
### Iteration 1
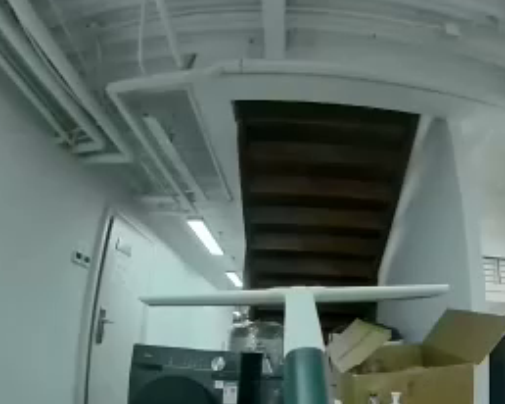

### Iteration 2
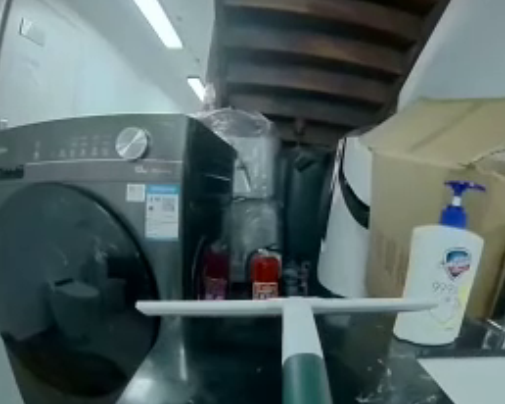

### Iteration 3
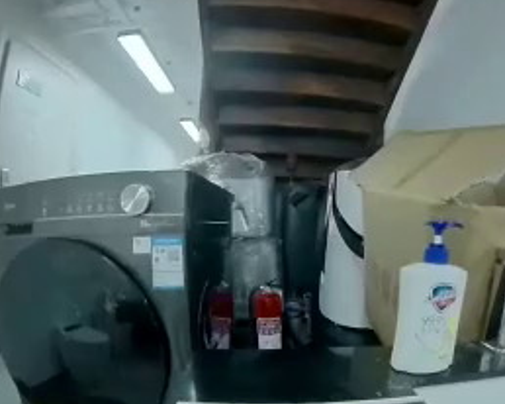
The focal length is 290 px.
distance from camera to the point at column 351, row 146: 8 feet
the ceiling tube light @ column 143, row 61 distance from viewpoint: 9 feet
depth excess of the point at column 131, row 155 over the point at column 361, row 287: 8 feet
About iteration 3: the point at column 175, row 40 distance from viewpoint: 10 feet
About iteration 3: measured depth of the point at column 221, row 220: 3 feet
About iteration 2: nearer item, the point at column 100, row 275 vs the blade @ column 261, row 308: the blade @ column 261, row 308
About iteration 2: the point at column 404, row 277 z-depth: 2 feet
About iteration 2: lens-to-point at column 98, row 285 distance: 2 feet
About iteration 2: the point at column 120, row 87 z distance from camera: 11 feet
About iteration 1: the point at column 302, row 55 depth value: 6 feet
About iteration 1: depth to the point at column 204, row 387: 4 feet
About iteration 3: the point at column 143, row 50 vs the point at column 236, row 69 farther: the point at column 143, row 50
